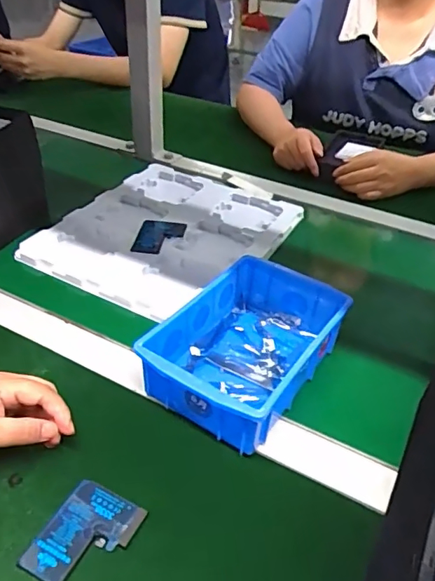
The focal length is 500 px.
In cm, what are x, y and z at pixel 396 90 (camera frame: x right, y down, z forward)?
(35.7, -40.0, 100.8)

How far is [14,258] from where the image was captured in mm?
657

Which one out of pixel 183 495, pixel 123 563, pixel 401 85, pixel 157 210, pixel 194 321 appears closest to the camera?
pixel 123 563

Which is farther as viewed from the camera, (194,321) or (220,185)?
(220,185)

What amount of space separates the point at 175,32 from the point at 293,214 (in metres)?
0.85

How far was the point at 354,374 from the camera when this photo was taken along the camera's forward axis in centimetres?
52.9

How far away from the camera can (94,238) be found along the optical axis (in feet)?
2.30

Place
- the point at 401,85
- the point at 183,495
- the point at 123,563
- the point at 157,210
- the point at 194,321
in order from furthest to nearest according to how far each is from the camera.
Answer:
the point at 401,85, the point at 157,210, the point at 194,321, the point at 183,495, the point at 123,563

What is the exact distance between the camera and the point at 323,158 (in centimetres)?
87.5

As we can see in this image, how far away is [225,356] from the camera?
0.52 metres

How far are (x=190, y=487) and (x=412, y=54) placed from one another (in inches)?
35.98

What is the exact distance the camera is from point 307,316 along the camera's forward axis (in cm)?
56.7

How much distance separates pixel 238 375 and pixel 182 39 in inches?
45.82

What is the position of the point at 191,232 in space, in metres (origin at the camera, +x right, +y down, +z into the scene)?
(-0.037, -0.082, 0.711)

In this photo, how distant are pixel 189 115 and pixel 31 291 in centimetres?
63.5

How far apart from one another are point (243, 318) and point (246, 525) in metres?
0.24

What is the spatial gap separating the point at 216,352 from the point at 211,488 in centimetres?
14.7

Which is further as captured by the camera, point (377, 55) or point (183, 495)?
point (377, 55)

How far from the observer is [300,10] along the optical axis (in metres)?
1.01

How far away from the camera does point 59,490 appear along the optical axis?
1.336ft

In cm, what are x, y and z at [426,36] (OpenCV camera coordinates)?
(39.4, -47.7, 94.7)

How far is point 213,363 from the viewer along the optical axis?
0.51 metres

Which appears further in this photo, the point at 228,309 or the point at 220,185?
the point at 220,185
